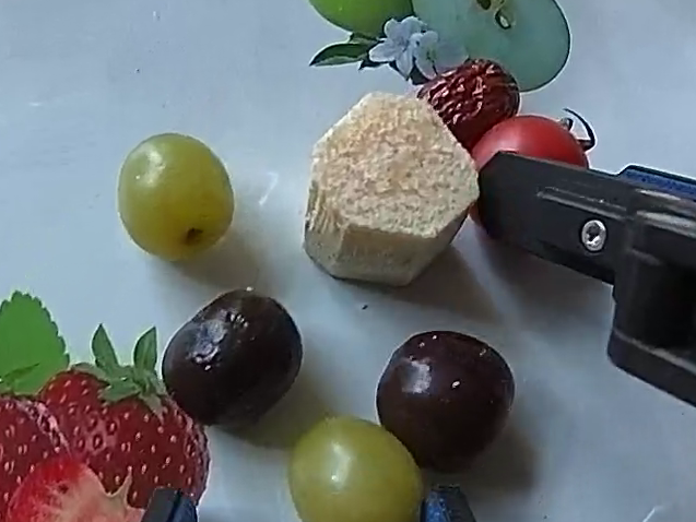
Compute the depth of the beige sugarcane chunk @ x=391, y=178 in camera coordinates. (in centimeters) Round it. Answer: 13 centimeters
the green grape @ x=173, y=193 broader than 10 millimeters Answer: yes
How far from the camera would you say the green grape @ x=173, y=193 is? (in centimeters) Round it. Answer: 13 centimeters
